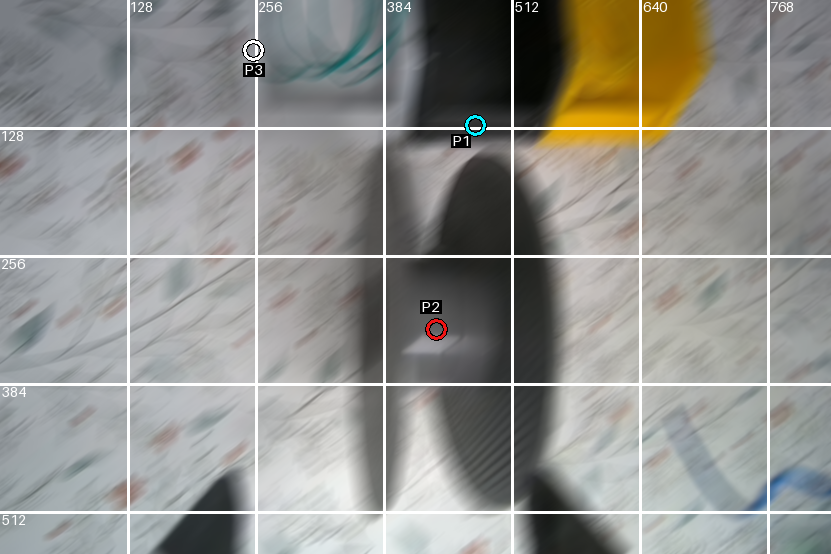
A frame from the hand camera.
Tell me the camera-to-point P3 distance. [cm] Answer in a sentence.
Along the camera's viewing axis, point P3 is 27.7 centimeters out.
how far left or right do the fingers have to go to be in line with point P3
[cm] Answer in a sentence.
Taken left-right from the claw, point P3 is located 8.3 centimeters left.
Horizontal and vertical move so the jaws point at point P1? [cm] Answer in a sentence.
Lining the jaws up with point P1 requires a translation of 8.1 centimeters right and 2.7 centimeters up.
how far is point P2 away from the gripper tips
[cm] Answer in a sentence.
From the end effector fingertips to point P2 it is 12.7 centimeters.
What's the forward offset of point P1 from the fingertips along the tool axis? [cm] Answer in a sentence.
The approach-axis offset between the TCP and point P1 is 29.0 centimeters.
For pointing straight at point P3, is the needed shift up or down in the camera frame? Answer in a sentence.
To point straight at point P3, the robot's hand shifts in its camera picture up.
